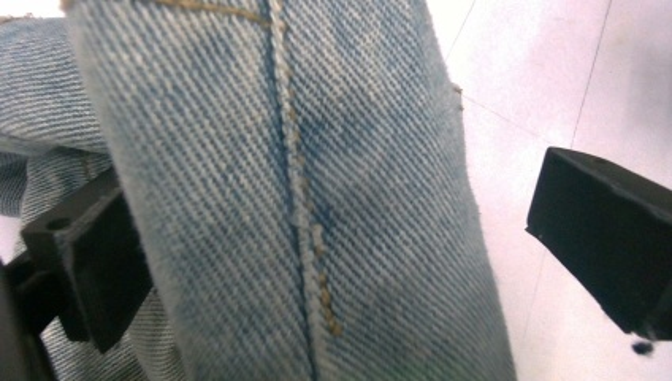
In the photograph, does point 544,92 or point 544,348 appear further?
point 544,92

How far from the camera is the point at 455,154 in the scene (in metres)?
0.051

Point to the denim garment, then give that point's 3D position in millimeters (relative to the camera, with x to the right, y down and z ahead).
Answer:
[294,191], at (-4, 0, 36)

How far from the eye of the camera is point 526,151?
203mm

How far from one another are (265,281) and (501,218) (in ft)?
0.584

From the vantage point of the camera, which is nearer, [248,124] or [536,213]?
[248,124]

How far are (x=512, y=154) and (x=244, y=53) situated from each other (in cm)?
19.6

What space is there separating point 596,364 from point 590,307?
2.6 cm

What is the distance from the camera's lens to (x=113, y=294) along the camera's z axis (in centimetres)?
6.2

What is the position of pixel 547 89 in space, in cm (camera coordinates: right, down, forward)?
(13.8, -6.6, 22.3)

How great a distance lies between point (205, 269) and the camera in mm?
34

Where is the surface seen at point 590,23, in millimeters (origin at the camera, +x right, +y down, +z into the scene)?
(188, -124, 252)

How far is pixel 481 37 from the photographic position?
0.230 meters

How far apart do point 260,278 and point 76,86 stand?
0.199ft

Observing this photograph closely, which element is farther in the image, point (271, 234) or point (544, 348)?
point (544, 348)

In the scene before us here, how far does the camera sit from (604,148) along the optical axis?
213 millimetres

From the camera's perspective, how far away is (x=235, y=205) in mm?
34

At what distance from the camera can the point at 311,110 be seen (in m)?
0.037
